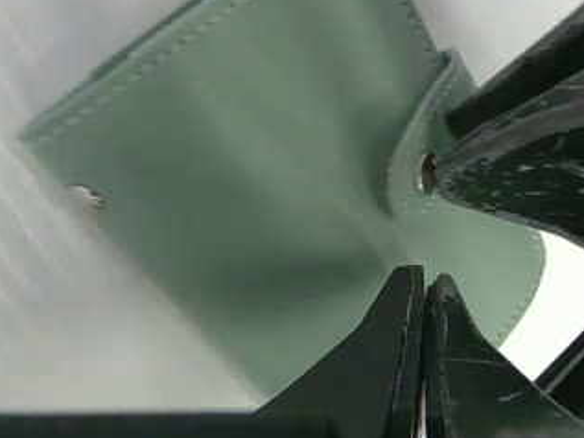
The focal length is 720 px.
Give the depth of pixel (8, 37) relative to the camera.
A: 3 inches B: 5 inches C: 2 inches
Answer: B
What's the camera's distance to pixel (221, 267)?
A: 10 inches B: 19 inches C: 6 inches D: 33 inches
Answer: C
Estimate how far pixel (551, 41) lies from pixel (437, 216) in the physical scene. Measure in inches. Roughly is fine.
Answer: 2 inches
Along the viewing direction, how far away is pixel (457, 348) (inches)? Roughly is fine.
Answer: 4 inches
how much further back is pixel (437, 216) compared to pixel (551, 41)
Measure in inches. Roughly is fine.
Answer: 1 inch
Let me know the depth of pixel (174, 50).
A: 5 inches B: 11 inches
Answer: A
